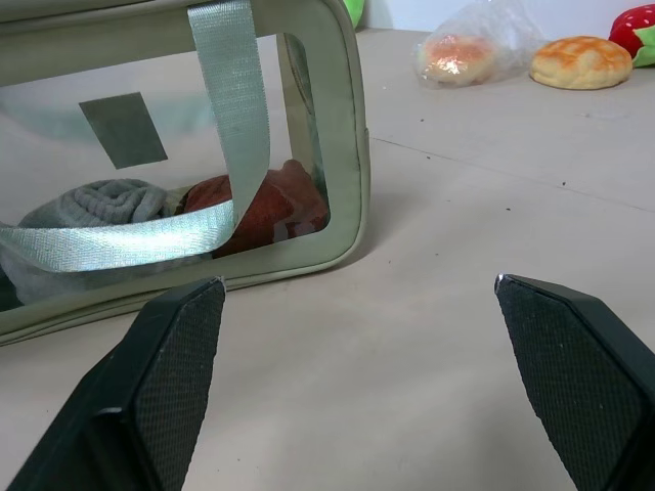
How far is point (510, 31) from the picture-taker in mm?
473

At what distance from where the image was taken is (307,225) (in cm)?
22.5

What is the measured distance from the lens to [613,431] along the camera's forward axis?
62mm

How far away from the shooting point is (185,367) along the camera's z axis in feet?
0.24

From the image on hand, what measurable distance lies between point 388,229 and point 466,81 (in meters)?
0.30

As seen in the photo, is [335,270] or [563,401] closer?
[563,401]

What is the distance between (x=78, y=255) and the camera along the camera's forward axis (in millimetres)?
198

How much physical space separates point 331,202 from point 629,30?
46.2 centimetres

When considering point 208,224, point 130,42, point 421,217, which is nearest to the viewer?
point 130,42

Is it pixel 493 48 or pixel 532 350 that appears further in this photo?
pixel 493 48

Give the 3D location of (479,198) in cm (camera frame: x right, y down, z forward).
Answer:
(10.6, -3.1, 27.4)

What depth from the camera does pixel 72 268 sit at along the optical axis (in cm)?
19.7

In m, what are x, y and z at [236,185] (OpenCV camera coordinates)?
(-0.039, -0.027, 0.185)

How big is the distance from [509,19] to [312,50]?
1.415ft

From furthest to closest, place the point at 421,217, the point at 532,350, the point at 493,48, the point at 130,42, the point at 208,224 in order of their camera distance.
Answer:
the point at 493,48, the point at 421,217, the point at 208,224, the point at 130,42, the point at 532,350

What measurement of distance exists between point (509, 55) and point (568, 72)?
0.07 m

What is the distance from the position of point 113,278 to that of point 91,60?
0.376 feet

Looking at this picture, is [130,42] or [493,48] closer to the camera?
[130,42]

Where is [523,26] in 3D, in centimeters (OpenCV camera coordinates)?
(25.6, -27.9, 51.0)

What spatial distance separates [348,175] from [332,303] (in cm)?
6.8

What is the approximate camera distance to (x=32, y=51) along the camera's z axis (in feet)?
0.49

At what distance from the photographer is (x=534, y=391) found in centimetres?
8.4

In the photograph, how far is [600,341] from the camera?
0.07 meters
